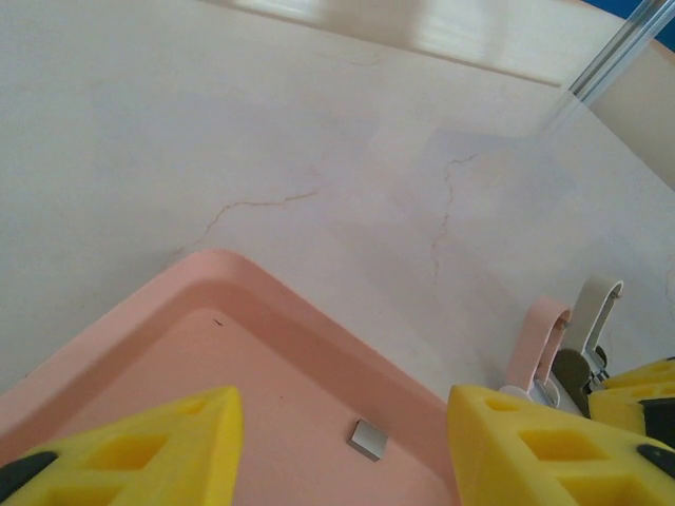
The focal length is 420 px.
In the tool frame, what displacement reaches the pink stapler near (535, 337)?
Right 10.7 cm, down 7.1 cm, forward 11.8 cm.

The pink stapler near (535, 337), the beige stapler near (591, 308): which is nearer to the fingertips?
The pink stapler.

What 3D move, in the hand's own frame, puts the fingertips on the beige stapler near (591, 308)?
Right 15.9 cm, down 7.4 cm, forward 15.4 cm.

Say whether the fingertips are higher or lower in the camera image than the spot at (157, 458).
Higher.

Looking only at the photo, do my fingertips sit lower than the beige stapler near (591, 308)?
Yes.

